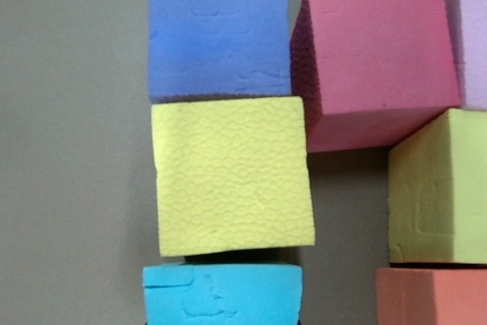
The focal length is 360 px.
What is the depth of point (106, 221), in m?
0.195
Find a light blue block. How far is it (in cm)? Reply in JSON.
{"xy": [221, 319], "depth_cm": 13.3}
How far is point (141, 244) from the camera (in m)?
0.194
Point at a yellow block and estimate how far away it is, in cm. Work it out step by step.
Position in the image: (231, 157)
Endpoints: (157, 181), (306, 168)
Size in pixels = sqrt((306 - 157)^2 + (181 - 168)^2) = 150 px
True size ≈ 5.8 cm
Depth = focal length * true size / size in pixels = 360 * 5.8 / 150 = 13.9 cm
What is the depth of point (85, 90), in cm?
20.3
